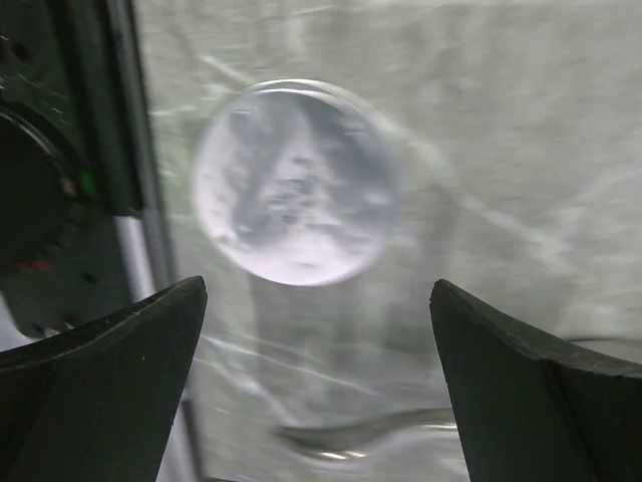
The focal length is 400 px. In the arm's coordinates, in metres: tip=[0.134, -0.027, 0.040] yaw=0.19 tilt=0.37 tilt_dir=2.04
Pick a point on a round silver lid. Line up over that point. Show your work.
Round silver lid: at (295, 188)
Where the gripper would land: (324, 248)
Error right in the image ~ -0.013 m
Error up in the image ~ 0.026 m
Image right, in the arm's axes = (cos(yaw), sin(yaw)) = (cos(0.19), sin(0.19)) = (0.982, 0.189)
Image up, in the arm's axes = (-sin(yaw), cos(yaw)) = (-0.189, 0.982)
Move = error right * image right + error up * image up = -0.013 * (0.982, 0.189) + 0.026 * (-0.189, 0.982) = (-0.018, 0.023) m
Target = tip + move = (0.134, -0.027) + (-0.018, 0.023) = (0.116, -0.004) m
Distance to move = sqrt((-0.018)**2 + 0.023**2) = 0.029 m
Lined up already (within 0.02 m)? 0.029 >= 0.02, so no
